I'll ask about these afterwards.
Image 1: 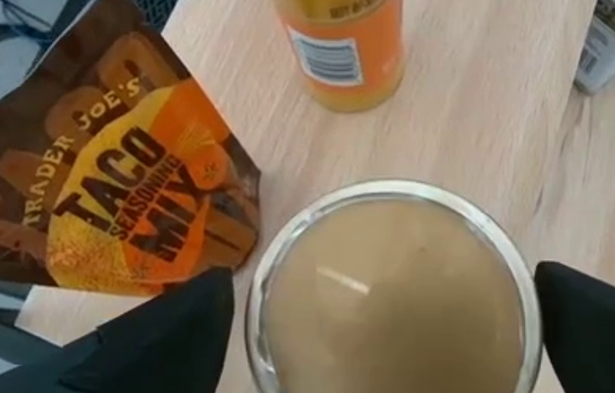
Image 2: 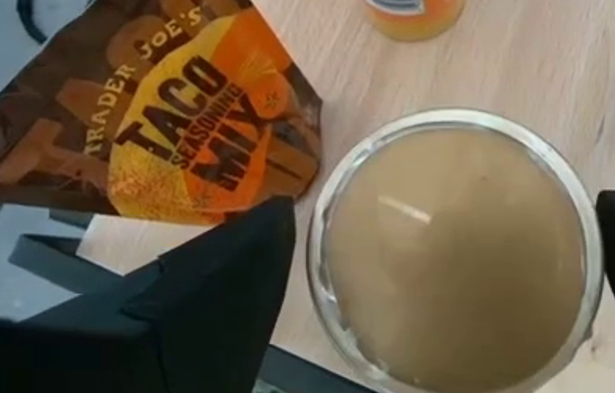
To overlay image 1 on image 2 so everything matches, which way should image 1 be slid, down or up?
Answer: Up
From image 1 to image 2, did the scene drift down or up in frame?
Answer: Up
